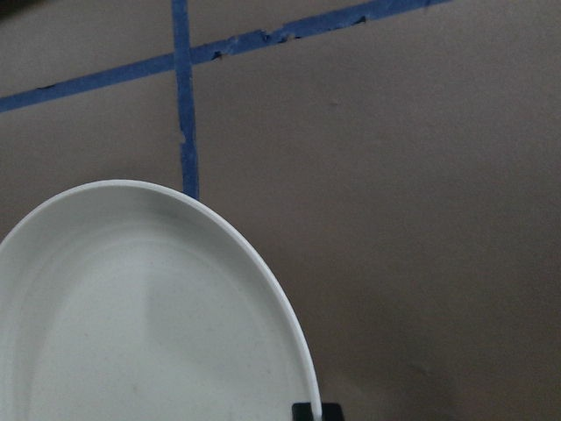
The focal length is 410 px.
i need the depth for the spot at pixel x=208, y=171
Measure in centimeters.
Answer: 21.2 cm.
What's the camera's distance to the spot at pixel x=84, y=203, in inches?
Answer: 7.8 in.
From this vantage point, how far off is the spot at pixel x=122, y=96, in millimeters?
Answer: 232 mm.
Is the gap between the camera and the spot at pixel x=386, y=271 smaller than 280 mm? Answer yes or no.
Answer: Yes.
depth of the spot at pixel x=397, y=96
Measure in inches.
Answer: 7.3 in.
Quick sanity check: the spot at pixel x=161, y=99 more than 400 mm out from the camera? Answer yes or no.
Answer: No.
